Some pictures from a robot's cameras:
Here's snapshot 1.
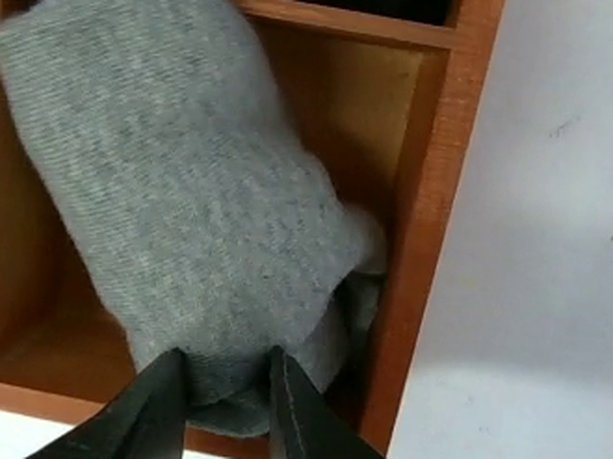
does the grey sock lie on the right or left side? left
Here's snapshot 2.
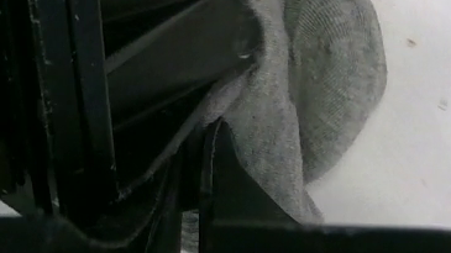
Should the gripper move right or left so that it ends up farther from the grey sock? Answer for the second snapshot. left
